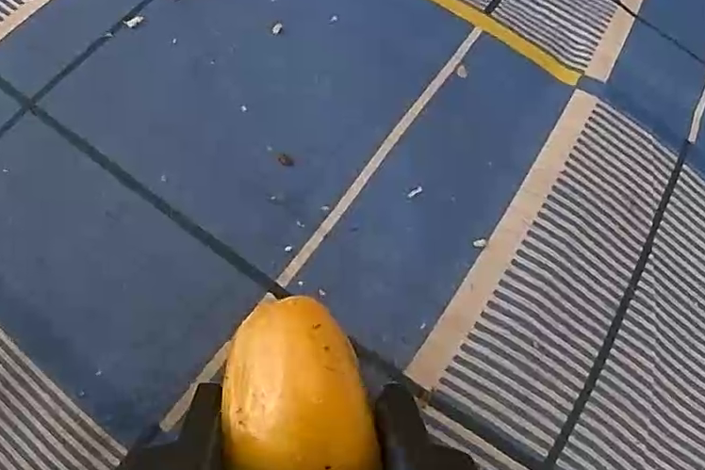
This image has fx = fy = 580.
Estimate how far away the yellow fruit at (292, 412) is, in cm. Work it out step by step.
True size ~ 2.7 cm
Edges: (222, 423), (366, 402)
Size in pixels = sqrt((366 - 222)**2 + (423 - 402)**2) = 146 px
Distance from the camera = focal length * true size / size in pixels = 580 * 2.7 / 146 = 10.7 cm
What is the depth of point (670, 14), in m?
0.176
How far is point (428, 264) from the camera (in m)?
0.140
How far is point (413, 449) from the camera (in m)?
0.094
